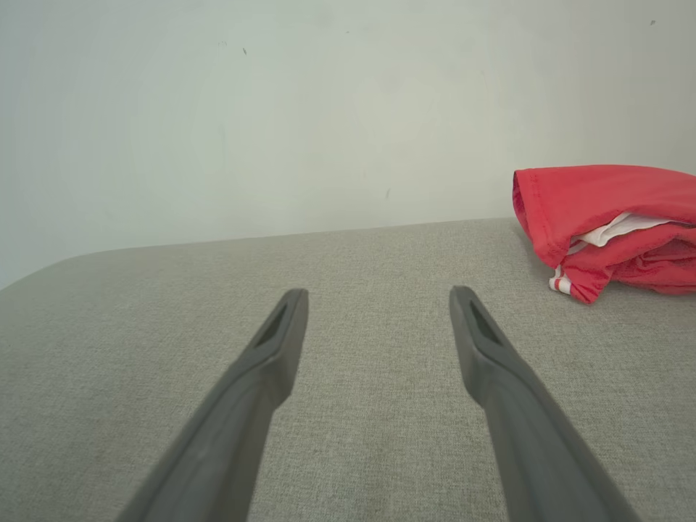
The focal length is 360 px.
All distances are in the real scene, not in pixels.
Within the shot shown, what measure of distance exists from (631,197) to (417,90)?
0.384 meters

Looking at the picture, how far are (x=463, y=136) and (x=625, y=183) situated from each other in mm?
315

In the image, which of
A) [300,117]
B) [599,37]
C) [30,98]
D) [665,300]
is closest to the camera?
[665,300]

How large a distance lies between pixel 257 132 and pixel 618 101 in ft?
1.850

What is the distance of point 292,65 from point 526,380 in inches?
24.22

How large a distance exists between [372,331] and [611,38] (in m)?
0.530

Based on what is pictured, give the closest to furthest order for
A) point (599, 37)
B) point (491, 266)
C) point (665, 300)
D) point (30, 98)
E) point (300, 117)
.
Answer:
point (665, 300), point (491, 266), point (599, 37), point (300, 117), point (30, 98)

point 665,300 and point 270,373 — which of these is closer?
point 270,373

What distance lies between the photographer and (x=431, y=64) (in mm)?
529

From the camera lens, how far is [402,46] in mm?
529

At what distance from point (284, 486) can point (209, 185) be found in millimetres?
619

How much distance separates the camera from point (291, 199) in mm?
674

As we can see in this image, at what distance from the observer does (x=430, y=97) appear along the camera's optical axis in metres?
0.547

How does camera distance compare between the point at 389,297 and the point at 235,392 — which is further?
the point at 389,297

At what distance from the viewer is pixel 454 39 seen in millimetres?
508

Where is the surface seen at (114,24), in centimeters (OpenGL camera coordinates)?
(-37.0, 37.6, -62.0)

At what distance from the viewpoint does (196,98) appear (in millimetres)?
639

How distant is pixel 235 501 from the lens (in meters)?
0.061

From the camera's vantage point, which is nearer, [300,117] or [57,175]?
[300,117]

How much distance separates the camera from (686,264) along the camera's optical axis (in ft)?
0.726

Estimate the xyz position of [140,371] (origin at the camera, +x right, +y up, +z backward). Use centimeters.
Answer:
(-15.9, -8.5, -28.5)

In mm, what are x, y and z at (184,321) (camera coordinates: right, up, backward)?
(-145, -55, -333)

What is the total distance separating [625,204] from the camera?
9.27 inches
